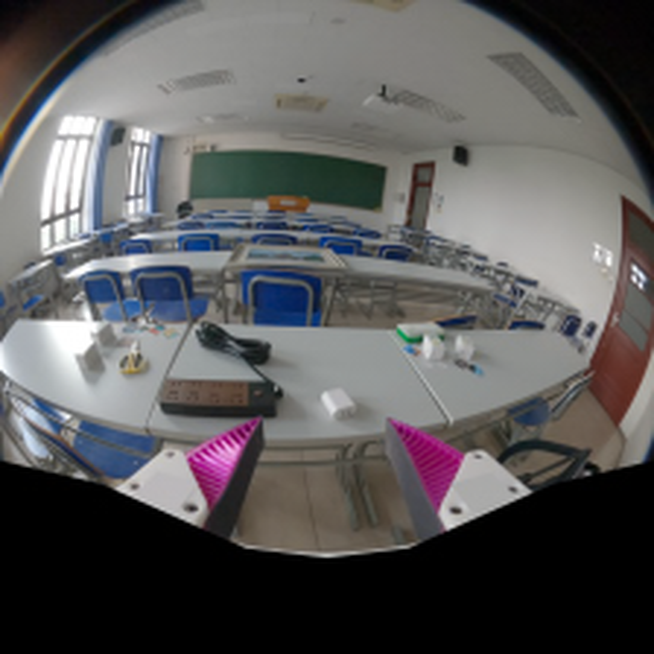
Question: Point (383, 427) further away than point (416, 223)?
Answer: no

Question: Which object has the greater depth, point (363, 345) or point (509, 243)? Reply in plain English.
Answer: When point (363, 345) and point (509, 243) are compared by camera distance, the farther is point (509, 243).

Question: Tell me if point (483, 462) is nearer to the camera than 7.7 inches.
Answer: yes

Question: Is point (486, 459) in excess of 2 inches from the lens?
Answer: yes

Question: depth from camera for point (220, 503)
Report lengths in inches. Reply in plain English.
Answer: Along the camera's viewing axis, point (220, 503) is 2.8 inches out.

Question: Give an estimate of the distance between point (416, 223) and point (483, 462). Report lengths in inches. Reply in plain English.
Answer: The actual distance between point (416, 223) and point (483, 462) is close to 285.5 inches.

